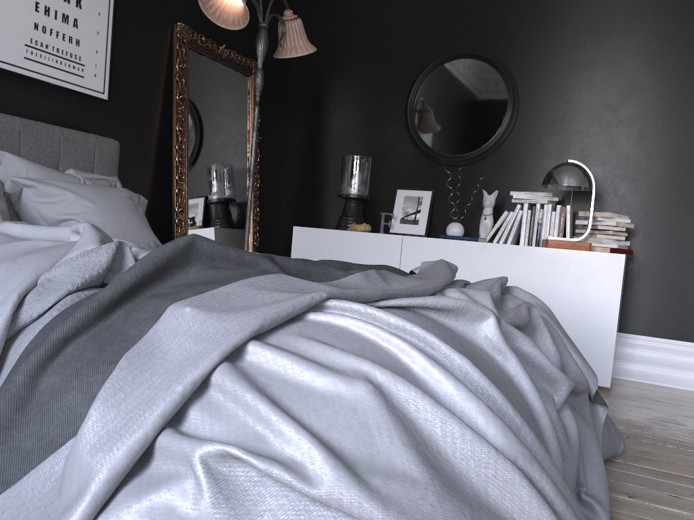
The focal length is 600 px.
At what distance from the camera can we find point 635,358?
427 centimetres

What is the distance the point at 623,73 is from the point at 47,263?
13.5ft

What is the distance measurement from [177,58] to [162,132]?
19.9 inches

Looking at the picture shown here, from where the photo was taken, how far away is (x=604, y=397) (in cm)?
369

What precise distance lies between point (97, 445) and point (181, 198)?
3.37 metres

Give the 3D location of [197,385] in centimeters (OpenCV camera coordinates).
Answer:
(-25, 19, 102)

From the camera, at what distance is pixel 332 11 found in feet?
17.4

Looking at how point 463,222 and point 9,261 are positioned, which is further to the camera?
point 463,222

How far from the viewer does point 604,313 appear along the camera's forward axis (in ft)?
12.4

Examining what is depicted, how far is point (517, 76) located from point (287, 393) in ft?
13.8

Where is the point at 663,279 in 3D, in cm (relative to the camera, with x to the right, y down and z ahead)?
(221, 5, 420)

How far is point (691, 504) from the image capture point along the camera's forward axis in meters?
2.15

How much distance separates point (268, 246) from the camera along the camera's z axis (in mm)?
5418

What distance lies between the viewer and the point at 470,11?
4766mm

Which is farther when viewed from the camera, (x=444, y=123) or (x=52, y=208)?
(x=444, y=123)

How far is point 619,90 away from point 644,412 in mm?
2295

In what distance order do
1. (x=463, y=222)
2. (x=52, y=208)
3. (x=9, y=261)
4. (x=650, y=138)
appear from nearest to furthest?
(x=9, y=261), (x=52, y=208), (x=650, y=138), (x=463, y=222)

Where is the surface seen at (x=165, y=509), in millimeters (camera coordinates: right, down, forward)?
(-265, 346, 875)

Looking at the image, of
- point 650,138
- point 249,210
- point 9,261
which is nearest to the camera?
point 9,261

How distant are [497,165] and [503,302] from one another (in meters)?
2.66

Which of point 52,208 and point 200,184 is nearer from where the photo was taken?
point 52,208

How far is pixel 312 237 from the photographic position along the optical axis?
468 cm

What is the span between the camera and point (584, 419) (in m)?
2.02
